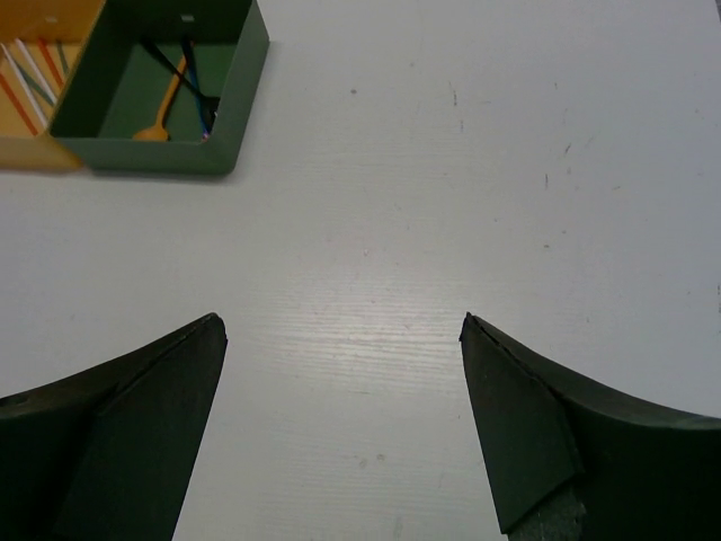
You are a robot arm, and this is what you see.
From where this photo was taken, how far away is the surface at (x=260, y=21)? 49.4 cm
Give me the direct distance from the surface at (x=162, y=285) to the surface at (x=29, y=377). 15.0 cm
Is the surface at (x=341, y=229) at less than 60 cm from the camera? yes
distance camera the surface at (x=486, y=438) 12.2 cm
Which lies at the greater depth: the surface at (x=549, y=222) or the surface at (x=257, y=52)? the surface at (x=257, y=52)
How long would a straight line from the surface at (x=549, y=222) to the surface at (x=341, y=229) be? 19.5 cm
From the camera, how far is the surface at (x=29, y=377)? 41.6 cm
